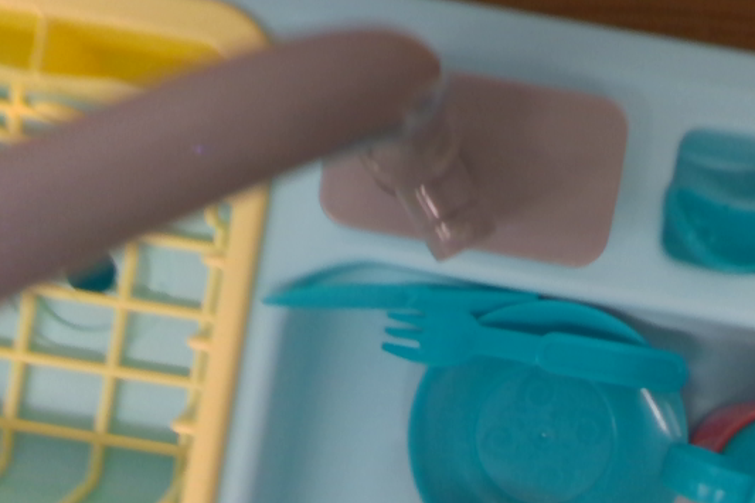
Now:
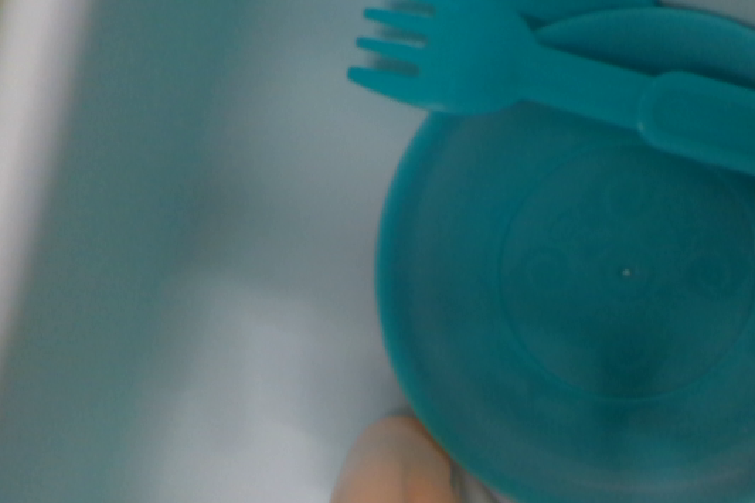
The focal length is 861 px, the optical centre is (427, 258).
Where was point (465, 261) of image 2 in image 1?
[455, 440]
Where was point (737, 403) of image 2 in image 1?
[612, 500]
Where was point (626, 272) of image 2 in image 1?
[544, 435]
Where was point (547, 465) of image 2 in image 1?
out of view
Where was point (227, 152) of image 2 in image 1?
[319, 395]
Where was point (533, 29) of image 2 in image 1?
[476, 318]
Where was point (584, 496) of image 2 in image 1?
out of view
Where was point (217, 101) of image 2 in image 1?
[313, 371]
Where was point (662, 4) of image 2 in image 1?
[541, 298]
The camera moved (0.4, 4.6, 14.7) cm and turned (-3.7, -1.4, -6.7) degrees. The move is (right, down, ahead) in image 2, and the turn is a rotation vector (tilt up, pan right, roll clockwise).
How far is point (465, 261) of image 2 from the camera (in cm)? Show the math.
Match in image 1: (455, 440)
Lens distortion: small
With the camera's turn undone = (455, 440) rotated by (3.7, 1.4, 6.7) degrees = (458, 386)
Parallax in y = 386 - 261 = 125 px
Pixels from centre = 386 - 258 = 128 px
Depth = (focal length * move down - pixels from centre * move ahead) / parallax = (861 * 4.6 - 128 * 14.7) / 125 = (3960.6 - 1881.6) / 125 = 2079 / 125 = 16.6 cm
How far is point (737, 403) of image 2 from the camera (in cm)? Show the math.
Match in image 1: (612, 500)
Lens distortion: small
With the camera's turn undone = (612, 500) rotated by (3.7, 1.4, 6.7) degrees = (605, 463)
Parallax in x = 605 - 737 = -132 px
Pixels from centre = 605 - 427 = 178 px
Depth = (focal length * move right - pixels from centre * move ahead) / parallax = (861 * 0.4 - 178 * 14.7) / (-132) = (344.4 - 2616.6) / (-132) = -2272.2 / (-132) = 17.2 cm
